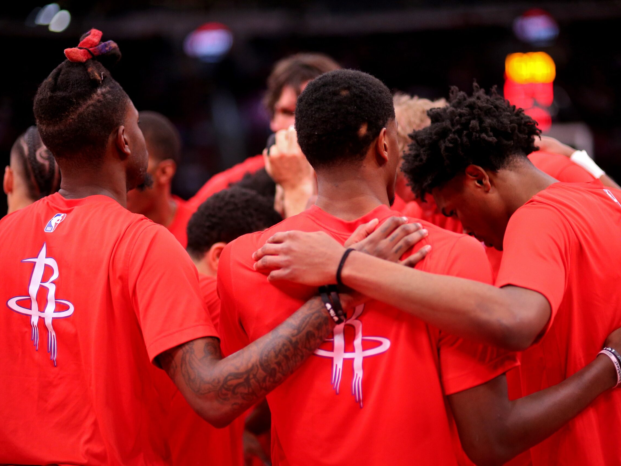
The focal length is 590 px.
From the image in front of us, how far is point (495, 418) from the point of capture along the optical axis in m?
1.62

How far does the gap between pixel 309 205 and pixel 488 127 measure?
3.44ft

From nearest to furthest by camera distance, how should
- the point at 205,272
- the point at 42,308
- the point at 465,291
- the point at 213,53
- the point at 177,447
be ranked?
the point at 465,291 < the point at 42,308 < the point at 177,447 < the point at 205,272 < the point at 213,53

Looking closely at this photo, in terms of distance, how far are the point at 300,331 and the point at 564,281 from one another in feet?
2.68

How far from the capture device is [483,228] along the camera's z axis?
2.22 m

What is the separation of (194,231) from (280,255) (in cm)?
127

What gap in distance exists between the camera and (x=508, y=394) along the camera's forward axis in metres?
1.94

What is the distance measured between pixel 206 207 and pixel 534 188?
155 cm

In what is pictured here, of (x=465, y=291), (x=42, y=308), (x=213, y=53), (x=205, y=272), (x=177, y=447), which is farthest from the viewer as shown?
(x=213, y=53)

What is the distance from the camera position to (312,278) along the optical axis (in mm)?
1653

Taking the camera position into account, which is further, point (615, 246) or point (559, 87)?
point (559, 87)

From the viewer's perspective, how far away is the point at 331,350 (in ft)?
5.58

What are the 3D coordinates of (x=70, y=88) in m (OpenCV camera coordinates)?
(-0.81, -0.48, 1.98)

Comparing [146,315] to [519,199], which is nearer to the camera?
[146,315]

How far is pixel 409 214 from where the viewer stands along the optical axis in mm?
3062

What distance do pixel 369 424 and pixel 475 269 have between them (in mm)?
533

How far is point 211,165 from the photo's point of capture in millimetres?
13604

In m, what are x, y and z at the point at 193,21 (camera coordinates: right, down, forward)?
(-2.24, -4.04, 11.22)

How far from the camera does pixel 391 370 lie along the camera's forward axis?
1.65 m

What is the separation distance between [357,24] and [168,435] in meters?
10.3

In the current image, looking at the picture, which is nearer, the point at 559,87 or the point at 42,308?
the point at 42,308

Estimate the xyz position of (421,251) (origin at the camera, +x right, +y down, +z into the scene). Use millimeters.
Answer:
(321, 54, 1685)

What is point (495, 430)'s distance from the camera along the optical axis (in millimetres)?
1608
